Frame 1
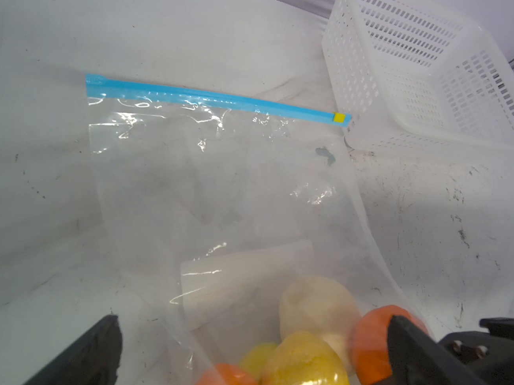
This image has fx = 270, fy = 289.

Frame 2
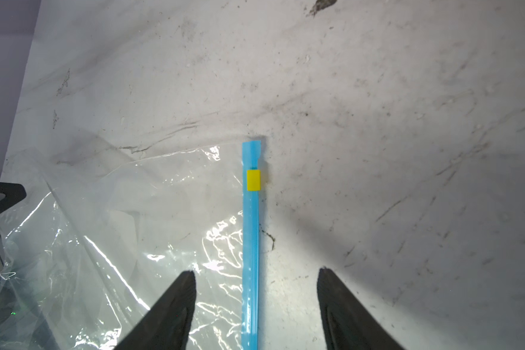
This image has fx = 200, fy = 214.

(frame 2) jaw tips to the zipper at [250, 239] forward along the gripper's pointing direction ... 44 mm
